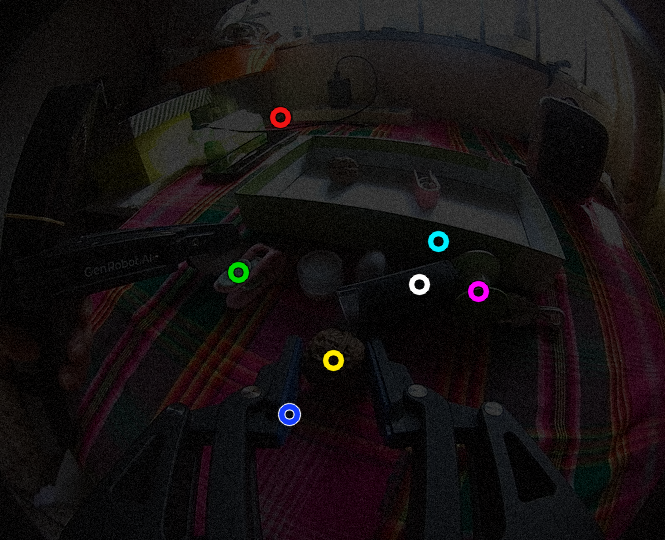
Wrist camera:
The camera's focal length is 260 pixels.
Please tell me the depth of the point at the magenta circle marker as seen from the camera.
The distance between the camera and the point at the magenta circle marker comes out to 4.4 in.
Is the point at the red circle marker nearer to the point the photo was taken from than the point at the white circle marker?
no
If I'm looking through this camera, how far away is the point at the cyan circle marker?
The picture puts the point at the cyan circle marker at a depth of 5.8 in.
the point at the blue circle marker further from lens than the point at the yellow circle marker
no
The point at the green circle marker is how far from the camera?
From the viewpoint of this photo, the point at the green circle marker is 5.7 in away.
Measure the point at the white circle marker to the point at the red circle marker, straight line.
The Euclidean distance from the point at the white circle marker to the point at the red circle marker measures 24.3 in.
